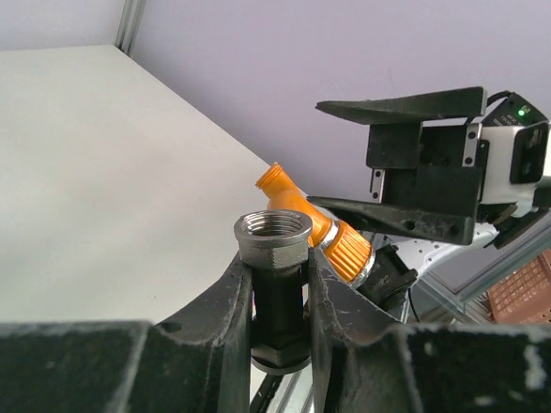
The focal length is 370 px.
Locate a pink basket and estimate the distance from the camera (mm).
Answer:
(539,291), 739 mm

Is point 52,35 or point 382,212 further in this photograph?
point 52,35

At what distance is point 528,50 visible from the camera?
0.606m

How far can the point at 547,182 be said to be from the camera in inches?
9.15

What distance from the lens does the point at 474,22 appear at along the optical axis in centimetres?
62.2

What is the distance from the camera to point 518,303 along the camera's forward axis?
30.58 inches

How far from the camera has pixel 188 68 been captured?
2.895 ft

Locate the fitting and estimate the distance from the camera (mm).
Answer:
(274, 264), 117 mm

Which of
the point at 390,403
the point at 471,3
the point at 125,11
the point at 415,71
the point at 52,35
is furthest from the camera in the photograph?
the point at 125,11

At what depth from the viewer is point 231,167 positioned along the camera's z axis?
76.2 centimetres

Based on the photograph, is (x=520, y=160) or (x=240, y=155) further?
(x=240, y=155)

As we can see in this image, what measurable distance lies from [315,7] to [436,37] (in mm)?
238

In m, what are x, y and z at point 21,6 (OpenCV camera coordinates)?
(-0.445, -0.351, 0.656)

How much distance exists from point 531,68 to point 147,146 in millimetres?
693

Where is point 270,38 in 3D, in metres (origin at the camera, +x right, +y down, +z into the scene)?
(-0.010, -0.355, 0.778)

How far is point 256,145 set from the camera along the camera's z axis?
2.925 feet

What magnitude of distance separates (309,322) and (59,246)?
474mm

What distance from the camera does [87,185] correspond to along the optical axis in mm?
549

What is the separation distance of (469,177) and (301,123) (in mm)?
588
